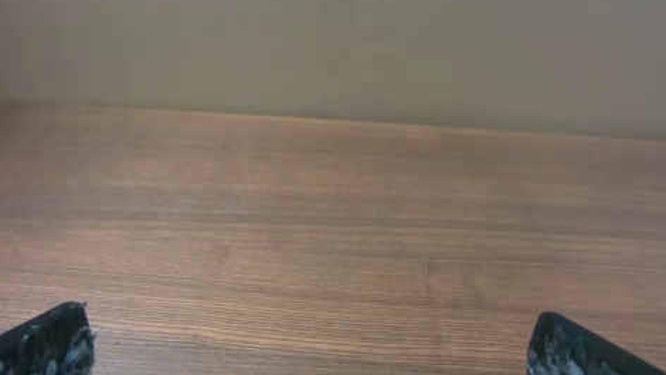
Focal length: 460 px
Prompt: Between pixel (85, 159) and pixel (449, 313), what's closest to the camera?
Response: Pixel (449, 313)

Prompt: Could you estimate how far the wall near (330, 10) is from the camera?
Response: Approximately 56.3 cm

Prompt: What's the depth of pixel (277, 139) in this frame?
Response: Approximately 56.2 cm

Prompt: Can you measure the wall near (330, 10) to pixel (121, 116)?
Response: Approximately 30.8 cm

Prompt: Along the viewing direction, how far away is pixel (94, 113)?
Response: Approximately 60.1 cm

